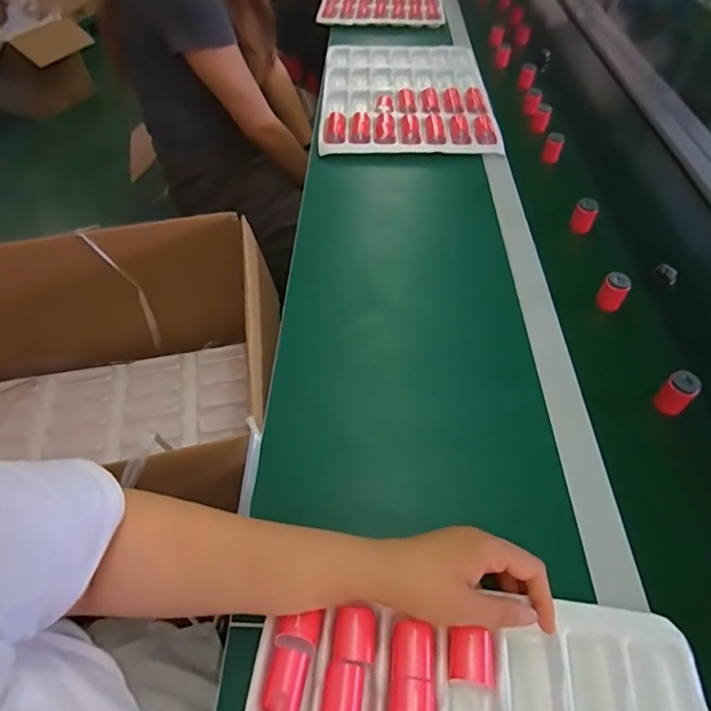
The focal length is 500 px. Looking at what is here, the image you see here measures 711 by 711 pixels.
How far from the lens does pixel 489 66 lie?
111.5cm

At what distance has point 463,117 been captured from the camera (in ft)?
2.882

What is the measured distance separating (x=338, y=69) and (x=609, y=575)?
1.015 meters

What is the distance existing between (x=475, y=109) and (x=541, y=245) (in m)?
0.302

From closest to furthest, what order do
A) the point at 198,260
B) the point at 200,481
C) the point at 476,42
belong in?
the point at 200,481, the point at 198,260, the point at 476,42

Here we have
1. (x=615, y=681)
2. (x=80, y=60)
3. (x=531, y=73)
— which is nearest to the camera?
(x=615, y=681)

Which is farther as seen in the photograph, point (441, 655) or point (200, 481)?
point (200, 481)

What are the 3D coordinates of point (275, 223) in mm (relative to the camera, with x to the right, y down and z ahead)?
(-164, -268, 990)

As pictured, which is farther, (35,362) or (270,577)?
(35,362)

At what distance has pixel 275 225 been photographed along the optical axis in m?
0.991

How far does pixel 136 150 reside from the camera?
62.42 inches

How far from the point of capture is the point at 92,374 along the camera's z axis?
2.586ft

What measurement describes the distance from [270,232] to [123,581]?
2.509 feet

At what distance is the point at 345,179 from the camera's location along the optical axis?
0.795m

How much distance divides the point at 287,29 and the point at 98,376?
1.441 metres

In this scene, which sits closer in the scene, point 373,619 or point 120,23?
point 373,619

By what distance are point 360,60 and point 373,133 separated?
306 millimetres

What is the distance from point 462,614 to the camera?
37.0 centimetres

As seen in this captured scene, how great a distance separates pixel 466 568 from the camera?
37.5cm

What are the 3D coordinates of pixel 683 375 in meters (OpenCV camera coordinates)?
(0.338, 0.020, 0.516)

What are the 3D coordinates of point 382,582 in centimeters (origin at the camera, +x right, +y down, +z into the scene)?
(2.0, 16.8, 37.5)

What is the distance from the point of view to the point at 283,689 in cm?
35.5

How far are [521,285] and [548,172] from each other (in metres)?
0.351
